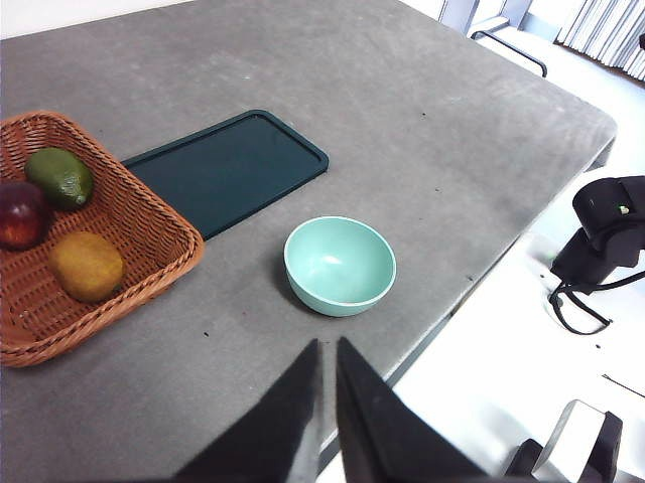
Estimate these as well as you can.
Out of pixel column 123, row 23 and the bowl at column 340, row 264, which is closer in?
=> bowl at column 340, row 264
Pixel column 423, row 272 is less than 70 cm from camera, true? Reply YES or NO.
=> YES
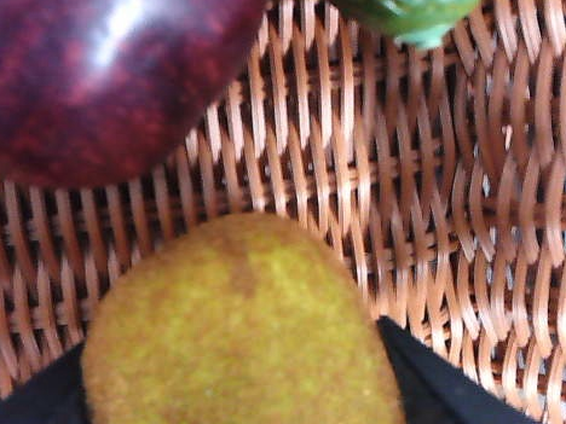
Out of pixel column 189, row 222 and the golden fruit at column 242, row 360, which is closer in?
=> golden fruit at column 242, row 360
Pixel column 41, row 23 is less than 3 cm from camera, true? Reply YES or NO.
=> NO
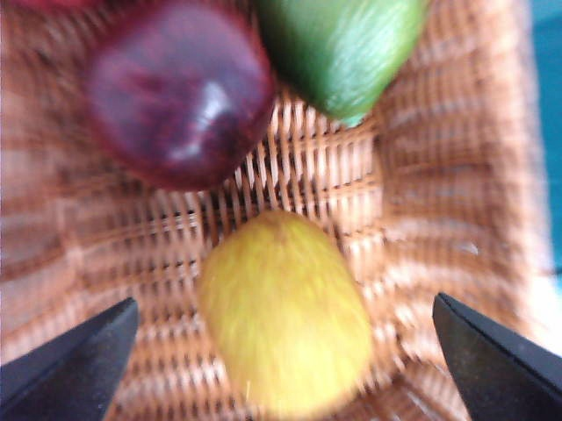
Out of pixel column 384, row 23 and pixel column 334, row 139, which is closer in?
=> pixel column 384, row 23
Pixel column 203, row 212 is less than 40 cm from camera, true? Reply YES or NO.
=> YES
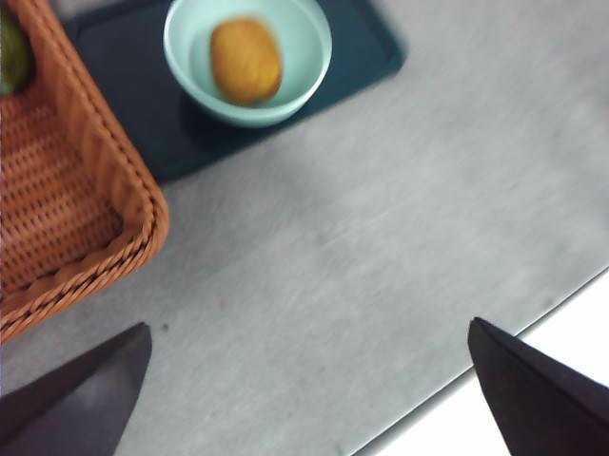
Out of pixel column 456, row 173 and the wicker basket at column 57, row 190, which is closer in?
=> wicker basket at column 57, row 190
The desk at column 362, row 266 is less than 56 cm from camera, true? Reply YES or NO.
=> YES
